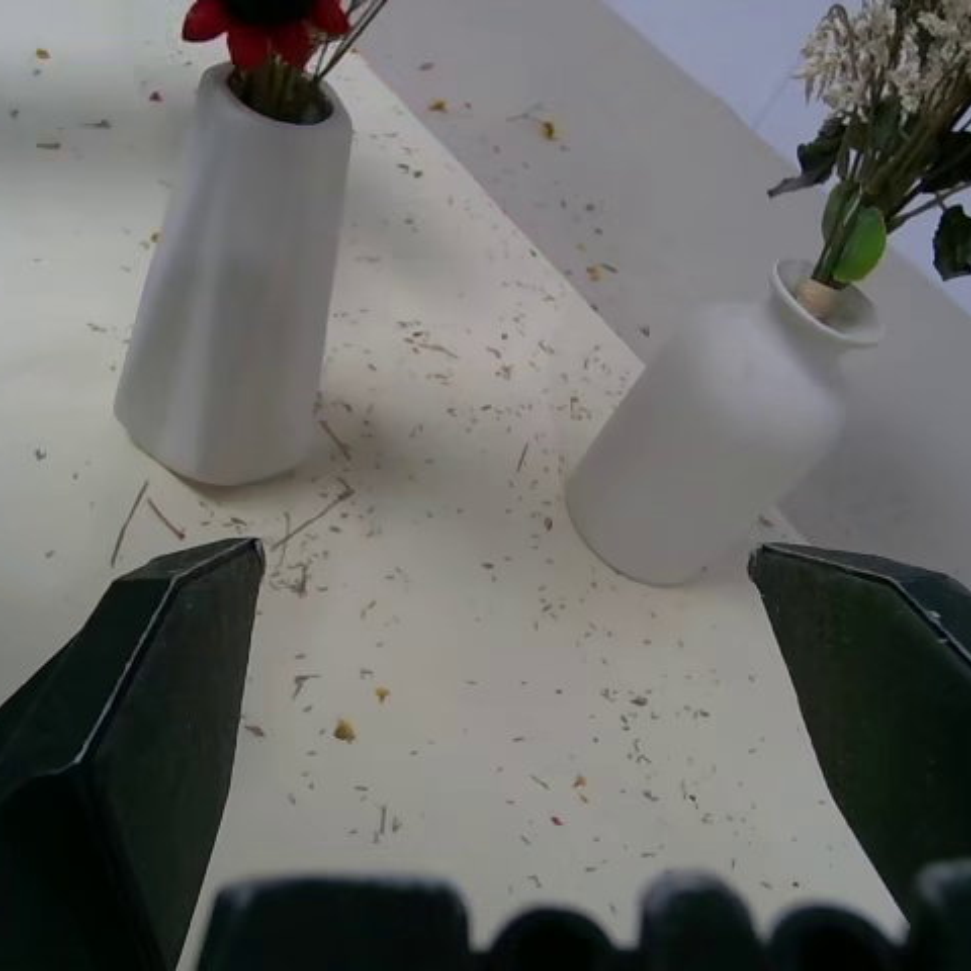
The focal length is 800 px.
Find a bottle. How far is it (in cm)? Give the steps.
Location: (711, 448)
Edge pixels: (647, 366), (804, 478)
Size in pixels = sqrt((804 - 647)^2 + (478 - 366)^2) = 193 px
True size ≈ 7.5 cm
Depth = focal length * true size / size in pixels = 800 * 7.5 / 193 = 31.1 cm
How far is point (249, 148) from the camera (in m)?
0.220
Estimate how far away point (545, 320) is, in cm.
46.6
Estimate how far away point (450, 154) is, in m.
0.545
